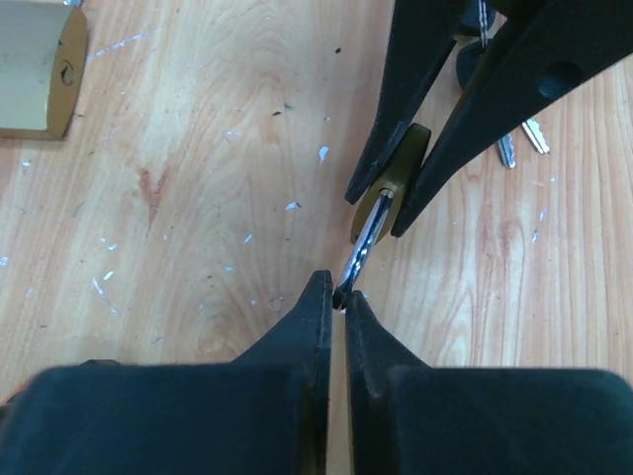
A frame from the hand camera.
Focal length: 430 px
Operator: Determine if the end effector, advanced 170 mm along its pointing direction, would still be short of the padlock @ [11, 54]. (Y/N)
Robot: N.
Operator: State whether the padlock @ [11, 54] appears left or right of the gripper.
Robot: Left.
